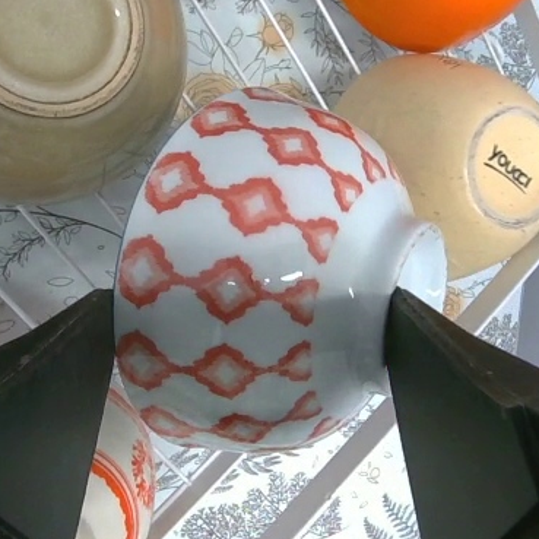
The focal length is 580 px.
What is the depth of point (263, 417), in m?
0.136
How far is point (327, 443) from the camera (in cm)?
34.8
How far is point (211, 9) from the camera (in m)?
0.282
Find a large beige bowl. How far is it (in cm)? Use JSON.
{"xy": [471, 142], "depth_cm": 21.7}
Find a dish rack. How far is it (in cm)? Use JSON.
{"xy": [3, 266], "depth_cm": 25.5}
